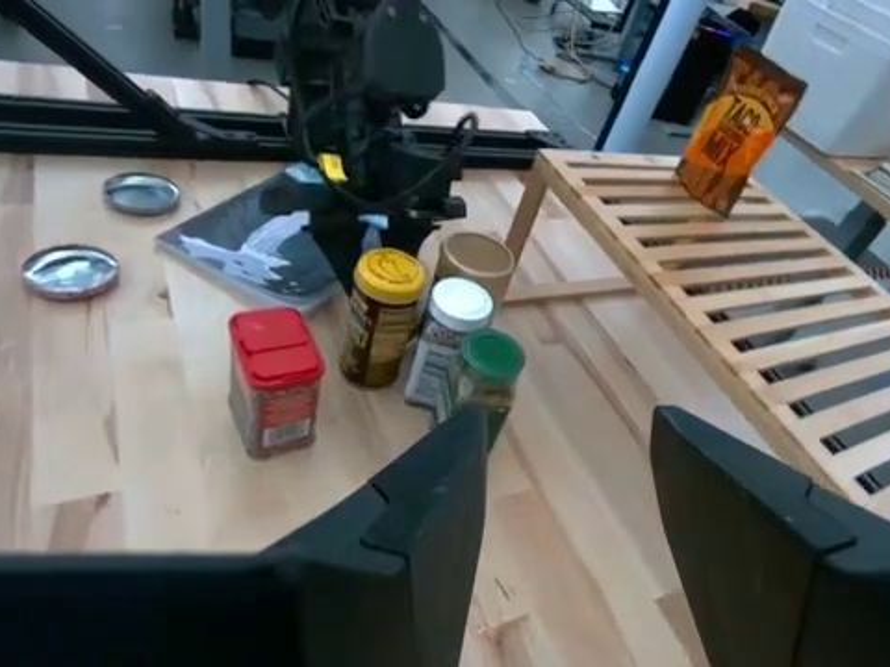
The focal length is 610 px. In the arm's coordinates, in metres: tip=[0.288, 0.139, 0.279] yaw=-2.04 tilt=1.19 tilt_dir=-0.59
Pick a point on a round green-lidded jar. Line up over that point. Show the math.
Round green-lidded jar: pixel (488, 367)
Spot straight below the gripper: below the picture
Offset right in the picture ≈ 0.023 m
Offset up in the picture ≈ 0.200 m
Picture right, in the arm's axes = (cos(yaw), sin(yaw)) = (cos(-2.04), sin(-2.04)) = (-0.452, -0.892)
Picture up, in the arm's axes = (-sin(yaw), cos(yaw)) = (0.892, -0.452)
Move = offset right × picture right + offset up × picture up = 0.023 × (-0.452, -0.892) + 0.200 × (0.892, -0.452) = (0.168, -0.111) m
New position = tip + move = (0.288, 0.139) + (0.168, -0.111) = (0.456, 0.028) m
Distance to move = √(0.168² + (-0.111)²) = 0.201 m
Lined up already (within 0.02 m)? 0.201 ≥ 0.02, so no
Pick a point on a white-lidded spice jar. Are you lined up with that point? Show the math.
White-lidded spice jar: pixel (458, 315)
Spot straight below the gripper: below the picture
Offset right in the picture ≈ 0.001 m
Offset up in the picture ≈ 0.242 m
Picture right, in the arm's axes = (cos(yaw), sin(yaw)) = (cos(-2.04), sin(-2.04)) = (-0.452, -0.892)
Picture up, in the arm's axes = (-sin(yaw), cos(yaw)) = (0.892, -0.452)
Move = offset right × picture right + offset up × picture up = 0.001 × (-0.452, -0.892) + 0.242 × (0.892, -0.452) = (0.215, -0.110) m
New position = tip + move = (0.288, 0.139) + (0.215, -0.110) = (0.503, 0.029) m
Distance to move = √(0.215² + (-0.110)²) = 0.242 m
Lined up (within 0.02 m)? 0.242 ≥ 0.02, so no
